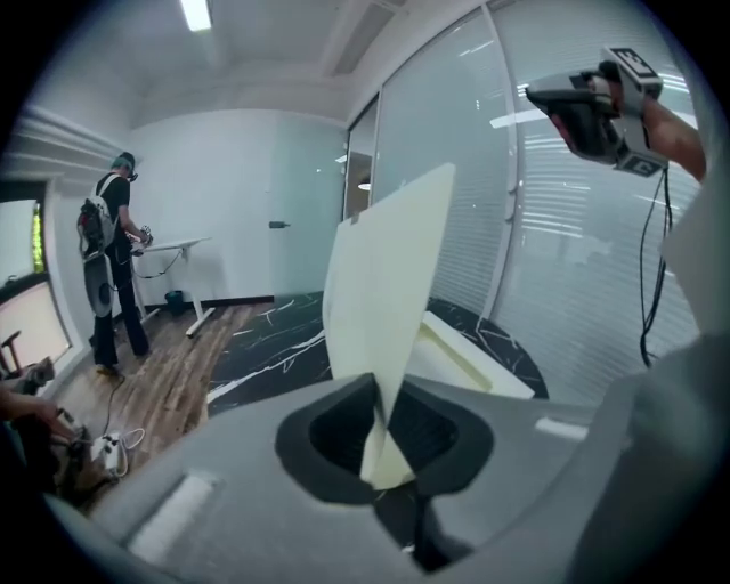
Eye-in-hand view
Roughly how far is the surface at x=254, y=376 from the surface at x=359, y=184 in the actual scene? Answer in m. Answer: 2.43
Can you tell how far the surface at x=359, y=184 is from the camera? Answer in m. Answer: 2.09
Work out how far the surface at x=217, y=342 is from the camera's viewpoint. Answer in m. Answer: 1.16
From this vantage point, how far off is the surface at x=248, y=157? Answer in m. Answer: 1.35
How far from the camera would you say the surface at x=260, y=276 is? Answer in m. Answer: 1.84
